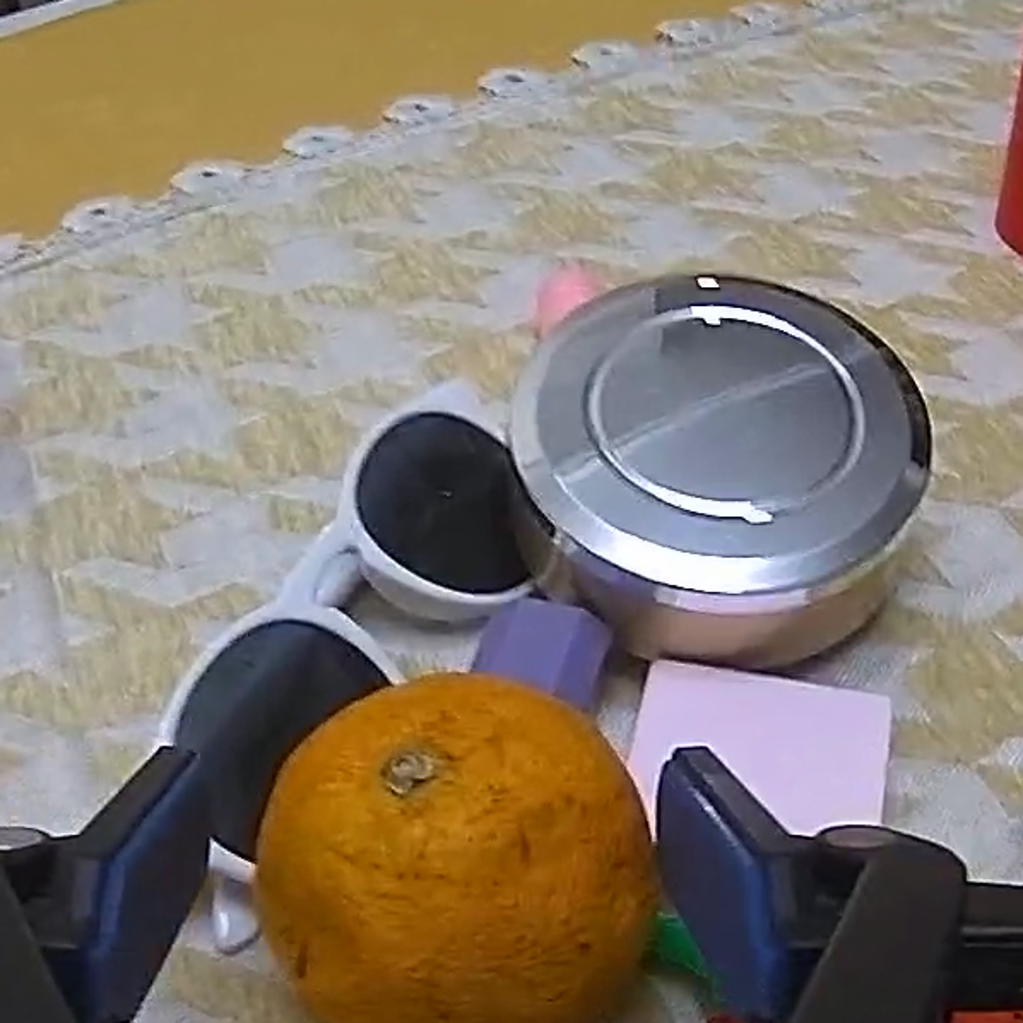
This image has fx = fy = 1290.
> With the round silver case seen at [717, 445] as the reference, is the orange seen at [450, 845] to its left or right in the image?
left
> Is the round silver case seen at [717, 445] at a larger or smaller distance from the camera than the orange seen at [450, 845]? Say farther or closer.
farther
> On screen, must the round silver case seen at [717, 445] move down or up to reach the orange seen at [450, 845]?
down
